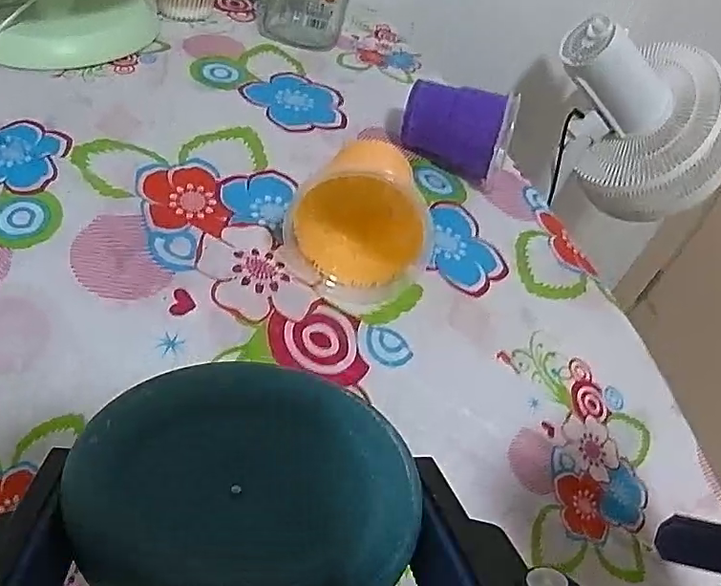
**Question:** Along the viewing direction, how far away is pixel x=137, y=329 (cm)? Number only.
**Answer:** 27.0

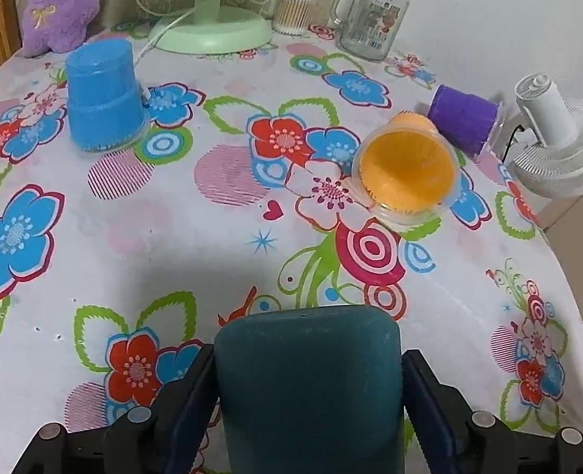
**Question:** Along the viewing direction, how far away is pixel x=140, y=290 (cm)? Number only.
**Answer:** 17.6

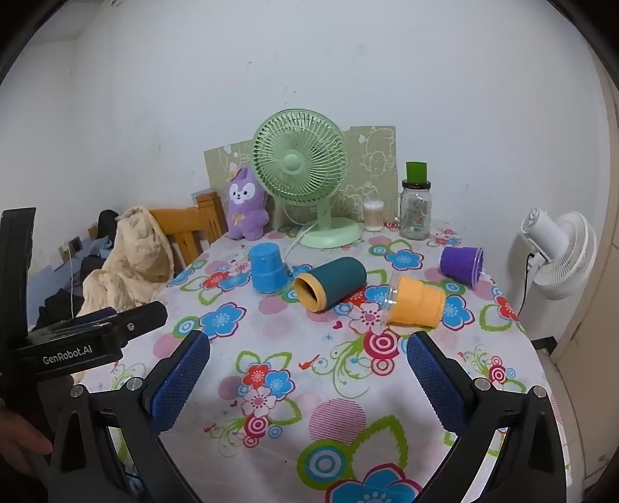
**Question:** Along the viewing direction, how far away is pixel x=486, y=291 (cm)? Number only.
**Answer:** 33.7

